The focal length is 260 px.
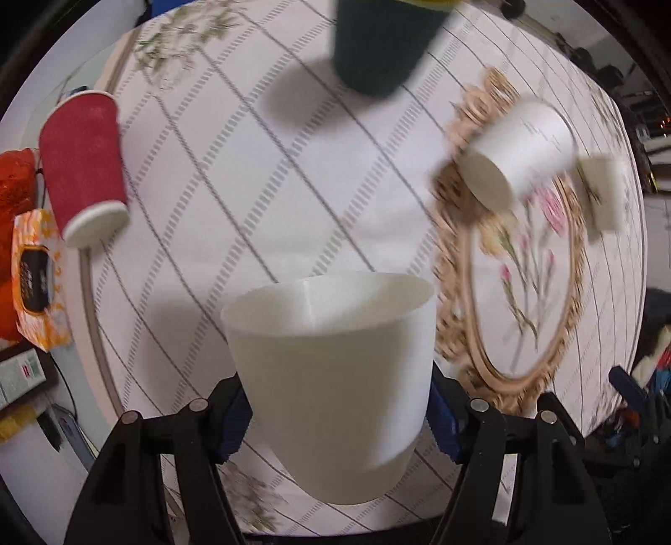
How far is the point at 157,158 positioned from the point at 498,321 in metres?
0.361

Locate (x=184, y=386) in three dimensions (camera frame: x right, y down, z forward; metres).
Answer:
(-0.150, 0.104, 0.203)

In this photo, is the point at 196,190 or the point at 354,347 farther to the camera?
the point at 196,190

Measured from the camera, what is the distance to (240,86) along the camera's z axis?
17.4 cm

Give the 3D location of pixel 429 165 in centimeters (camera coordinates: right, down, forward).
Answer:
(7.7, -9.7, 18.9)

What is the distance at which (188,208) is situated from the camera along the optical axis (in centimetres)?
18.6

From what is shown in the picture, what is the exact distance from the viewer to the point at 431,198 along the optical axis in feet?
0.631

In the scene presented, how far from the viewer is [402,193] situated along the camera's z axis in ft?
0.627

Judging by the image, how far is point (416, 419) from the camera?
3.22 inches

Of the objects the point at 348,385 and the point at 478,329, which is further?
the point at 478,329

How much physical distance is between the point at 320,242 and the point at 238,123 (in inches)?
5.16

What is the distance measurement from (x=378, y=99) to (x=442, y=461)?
0.384 meters

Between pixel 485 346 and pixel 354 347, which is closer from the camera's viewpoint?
pixel 354 347

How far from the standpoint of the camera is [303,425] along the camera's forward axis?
0.229 ft

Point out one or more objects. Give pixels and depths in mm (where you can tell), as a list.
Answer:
- plain white cup (331, 377): 62 mm
- orange packet (37, 276)
- red cup (84, 164)

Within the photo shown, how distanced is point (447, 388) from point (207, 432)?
0.088m

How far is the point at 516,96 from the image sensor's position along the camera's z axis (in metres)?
0.180

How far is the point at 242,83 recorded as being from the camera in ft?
0.570
